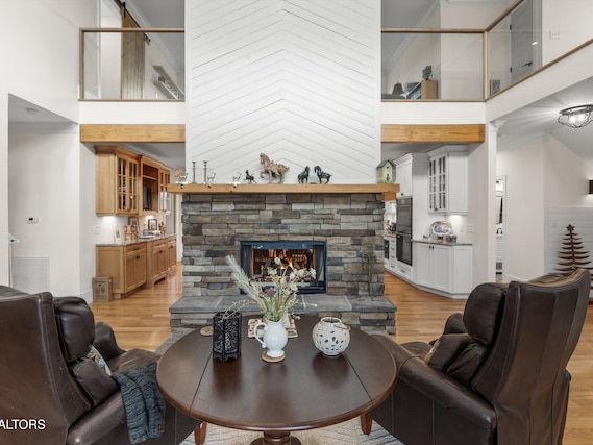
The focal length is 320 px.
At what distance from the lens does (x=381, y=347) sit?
1.85 m

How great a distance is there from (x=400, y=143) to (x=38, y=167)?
524 centimetres

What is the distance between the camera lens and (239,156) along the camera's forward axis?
4076 mm

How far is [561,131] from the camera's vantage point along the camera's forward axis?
16.9 ft

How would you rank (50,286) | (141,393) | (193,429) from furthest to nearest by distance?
1. (50,286)
2. (193,429)
3. (141,393)

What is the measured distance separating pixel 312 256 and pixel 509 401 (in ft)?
9.66

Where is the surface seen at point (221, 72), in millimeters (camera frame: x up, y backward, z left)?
(1906, -4044, 959)

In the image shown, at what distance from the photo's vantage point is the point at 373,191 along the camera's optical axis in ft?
13.1

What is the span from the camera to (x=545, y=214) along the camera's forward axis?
5437 mm

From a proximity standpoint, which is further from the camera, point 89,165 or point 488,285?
point 89,165

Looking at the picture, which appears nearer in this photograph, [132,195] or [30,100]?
[30,100]

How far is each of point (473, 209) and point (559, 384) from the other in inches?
148

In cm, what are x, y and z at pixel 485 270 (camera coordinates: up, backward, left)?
(-69, -471, -269)

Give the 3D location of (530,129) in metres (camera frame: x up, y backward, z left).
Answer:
(1.41, -5.03, -3.56)

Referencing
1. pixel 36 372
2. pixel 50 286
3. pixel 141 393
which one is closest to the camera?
pixel 36 372

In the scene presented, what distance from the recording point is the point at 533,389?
145 cm

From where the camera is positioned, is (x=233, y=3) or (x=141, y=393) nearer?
(x=141, y=393)

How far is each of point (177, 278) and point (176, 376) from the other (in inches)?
217

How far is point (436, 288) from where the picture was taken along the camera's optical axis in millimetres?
5315

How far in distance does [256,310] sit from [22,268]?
358 centimetres

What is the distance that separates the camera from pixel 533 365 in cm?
140

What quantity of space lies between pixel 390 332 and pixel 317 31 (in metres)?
3.77

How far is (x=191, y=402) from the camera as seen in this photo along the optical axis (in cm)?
126
